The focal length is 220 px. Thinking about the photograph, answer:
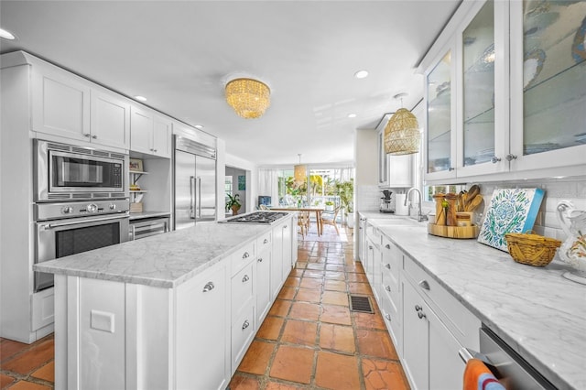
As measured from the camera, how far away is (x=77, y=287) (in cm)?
99

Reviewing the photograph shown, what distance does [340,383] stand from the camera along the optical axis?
1445mm

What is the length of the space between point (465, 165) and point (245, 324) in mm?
1831

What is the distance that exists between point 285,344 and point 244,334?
1.31ft

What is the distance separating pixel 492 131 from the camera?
3.84 ft

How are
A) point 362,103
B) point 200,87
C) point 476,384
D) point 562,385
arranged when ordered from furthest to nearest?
point 362,103 → point 200,87 → point 476,384 → point 562,385

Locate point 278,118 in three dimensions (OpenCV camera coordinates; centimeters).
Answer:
(-22, -118, 347)

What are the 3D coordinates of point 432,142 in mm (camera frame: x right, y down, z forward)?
(1151, -434, 1854)

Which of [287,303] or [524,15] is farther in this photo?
[287,303]

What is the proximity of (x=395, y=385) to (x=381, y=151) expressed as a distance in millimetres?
3110

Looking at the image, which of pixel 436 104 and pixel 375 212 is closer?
pixel 436 104

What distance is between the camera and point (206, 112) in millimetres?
3170

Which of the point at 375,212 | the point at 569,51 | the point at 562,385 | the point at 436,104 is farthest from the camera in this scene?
the point at 375,212

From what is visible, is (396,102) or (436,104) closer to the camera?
(436,104)

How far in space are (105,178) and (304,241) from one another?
4.07 meters

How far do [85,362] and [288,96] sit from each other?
2686mm

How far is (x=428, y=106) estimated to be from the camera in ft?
6.23

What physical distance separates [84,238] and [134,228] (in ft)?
1.88

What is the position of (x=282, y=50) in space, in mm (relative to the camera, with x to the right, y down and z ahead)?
(-85, -1164, 1816)

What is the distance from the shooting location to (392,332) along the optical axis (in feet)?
5.75

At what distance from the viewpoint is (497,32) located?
107cm

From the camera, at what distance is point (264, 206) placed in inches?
318

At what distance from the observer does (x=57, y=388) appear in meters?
1.05
